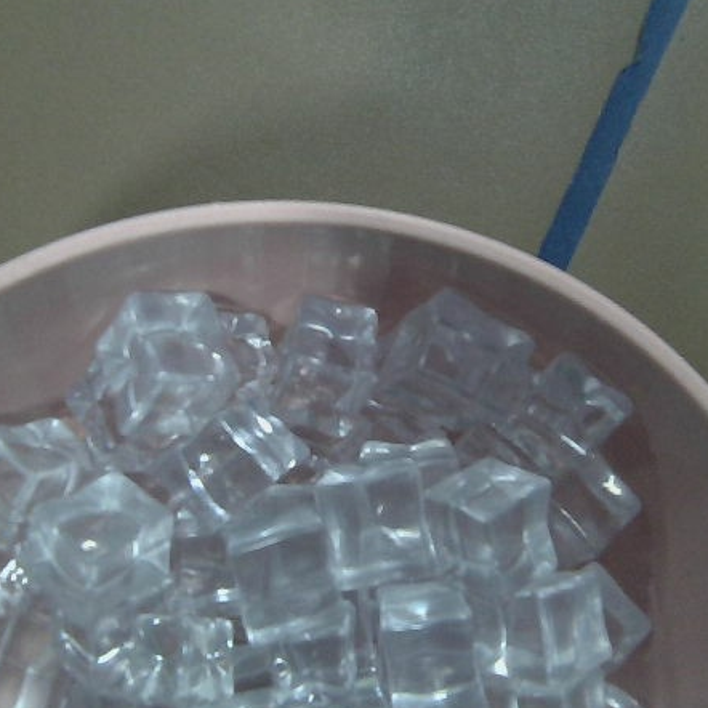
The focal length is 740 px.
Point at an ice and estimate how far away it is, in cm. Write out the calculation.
Pixel: (425, 639)
Endpoints: (385, 663), (471, 648)
Apparent size = √((471 - 385)² + (663 - 648)²) = 87 px
Actual size ≈ 1.9 cm
Depth = focal length · actual size / apparent size = 740 · 1.9 / 87 = 16.2 cm
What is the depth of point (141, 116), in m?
0.21
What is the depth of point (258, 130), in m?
0.21
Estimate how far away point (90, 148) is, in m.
0.21
